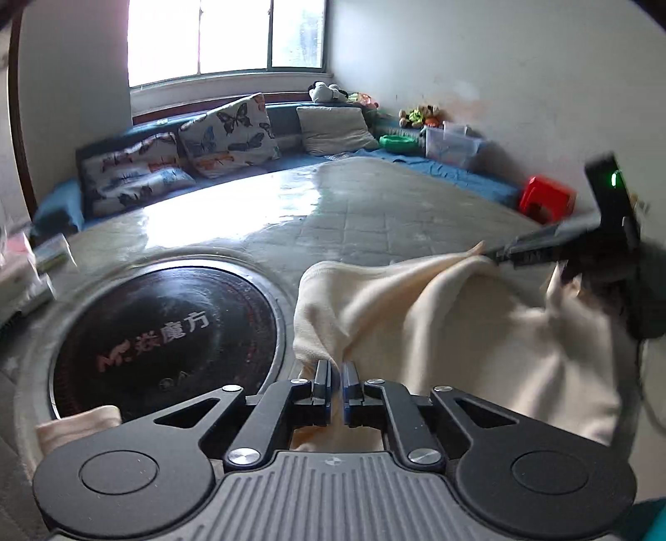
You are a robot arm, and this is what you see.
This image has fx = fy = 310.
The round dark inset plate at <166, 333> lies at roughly 24 cm from the camera.
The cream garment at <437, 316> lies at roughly 21 cm from the camera.
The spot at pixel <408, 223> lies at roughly 42 cm from the camera.
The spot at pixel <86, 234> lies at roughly 37 cm from the camera.
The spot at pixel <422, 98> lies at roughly 205 cm from the camera.
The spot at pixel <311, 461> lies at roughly 6 cm from the camera.
